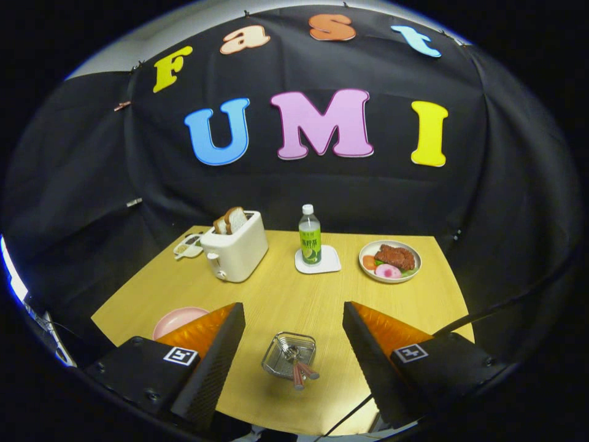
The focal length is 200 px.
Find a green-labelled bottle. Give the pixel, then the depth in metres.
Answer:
(310,236), 0.550 metres

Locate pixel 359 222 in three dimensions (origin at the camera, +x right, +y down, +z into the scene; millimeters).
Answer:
(256, 5, 769)

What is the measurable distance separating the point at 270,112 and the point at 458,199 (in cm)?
82.2

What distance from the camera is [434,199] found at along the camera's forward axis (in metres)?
0.650

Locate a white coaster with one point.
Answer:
(327, 263)

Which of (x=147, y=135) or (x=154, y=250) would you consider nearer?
(x=147, y=135)

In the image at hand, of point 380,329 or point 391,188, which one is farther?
point 391,188

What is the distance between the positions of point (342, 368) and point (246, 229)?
1.567 feet

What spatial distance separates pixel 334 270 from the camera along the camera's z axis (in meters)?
0.570

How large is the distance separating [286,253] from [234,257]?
23.8 centimetres

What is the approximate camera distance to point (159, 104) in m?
0.650

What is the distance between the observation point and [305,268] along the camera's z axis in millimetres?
604

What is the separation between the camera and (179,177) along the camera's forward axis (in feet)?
2.796

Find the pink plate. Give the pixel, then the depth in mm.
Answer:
(175, 320), 412 mm

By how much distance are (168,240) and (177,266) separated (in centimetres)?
47.4

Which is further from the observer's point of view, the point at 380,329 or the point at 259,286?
the point at 259,286

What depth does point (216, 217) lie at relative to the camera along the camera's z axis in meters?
0.928

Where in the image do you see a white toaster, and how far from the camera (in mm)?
(235, 249), 525 mm

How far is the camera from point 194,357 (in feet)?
0.202

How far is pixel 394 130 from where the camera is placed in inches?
21.91

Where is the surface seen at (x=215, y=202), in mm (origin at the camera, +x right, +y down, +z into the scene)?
(-363, -102, 876)

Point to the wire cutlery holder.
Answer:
[289,356]
